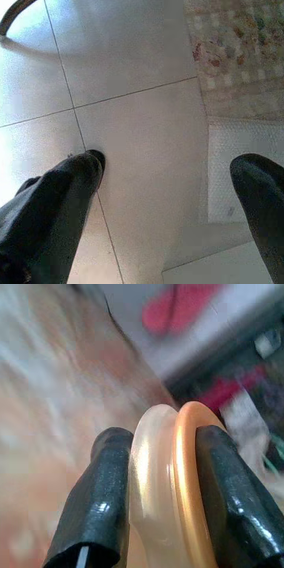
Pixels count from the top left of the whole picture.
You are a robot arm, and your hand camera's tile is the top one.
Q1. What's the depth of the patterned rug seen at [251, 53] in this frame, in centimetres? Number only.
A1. 65.0

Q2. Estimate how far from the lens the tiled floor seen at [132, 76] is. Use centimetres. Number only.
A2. 61.8

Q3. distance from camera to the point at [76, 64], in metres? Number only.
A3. 0.602

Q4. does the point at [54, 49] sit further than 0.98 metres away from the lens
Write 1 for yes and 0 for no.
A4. 0

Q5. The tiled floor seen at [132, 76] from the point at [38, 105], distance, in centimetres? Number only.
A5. 24.8

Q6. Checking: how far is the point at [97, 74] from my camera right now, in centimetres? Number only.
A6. 60.9

